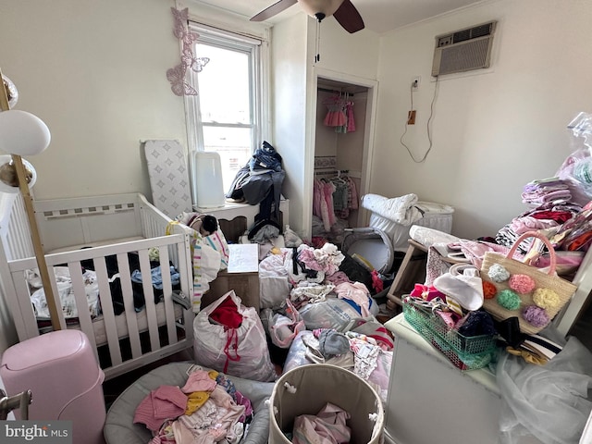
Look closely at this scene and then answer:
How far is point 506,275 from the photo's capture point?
0.88 m

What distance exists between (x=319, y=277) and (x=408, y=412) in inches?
43.5

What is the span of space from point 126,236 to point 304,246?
150cm

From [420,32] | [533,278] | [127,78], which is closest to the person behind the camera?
[533,278]

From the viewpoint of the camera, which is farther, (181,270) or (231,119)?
(231,119)

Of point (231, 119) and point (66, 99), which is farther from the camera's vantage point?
point (231, 119)

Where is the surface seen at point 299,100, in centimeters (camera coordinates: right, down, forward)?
(3, -113, 263)

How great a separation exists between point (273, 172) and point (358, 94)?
1.58m

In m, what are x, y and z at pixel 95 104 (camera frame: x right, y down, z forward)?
(-1.50, -0.88, 2.11)

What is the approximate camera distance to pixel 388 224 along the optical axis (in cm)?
253

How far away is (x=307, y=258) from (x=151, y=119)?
174 cm

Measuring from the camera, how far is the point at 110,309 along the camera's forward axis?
1391 millimetres

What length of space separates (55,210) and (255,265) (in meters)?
1.55

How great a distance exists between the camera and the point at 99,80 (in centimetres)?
210

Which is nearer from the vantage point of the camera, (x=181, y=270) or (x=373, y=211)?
(x=181, y=270)

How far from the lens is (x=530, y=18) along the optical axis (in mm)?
1995

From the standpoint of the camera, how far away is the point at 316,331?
1673 millimetres

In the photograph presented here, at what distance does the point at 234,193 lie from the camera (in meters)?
2.79

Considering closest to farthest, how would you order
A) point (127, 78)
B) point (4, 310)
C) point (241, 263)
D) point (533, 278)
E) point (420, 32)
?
1. point (533, 278)
2. point (4, 310)
3. point (241, 263)
4. point (127, 78)
5. point (420, 32)

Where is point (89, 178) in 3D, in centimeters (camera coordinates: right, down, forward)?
(-160, -34, 219)

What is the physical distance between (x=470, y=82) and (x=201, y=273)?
2.59m

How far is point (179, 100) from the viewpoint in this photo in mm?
2469

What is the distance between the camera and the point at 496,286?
0.90 m
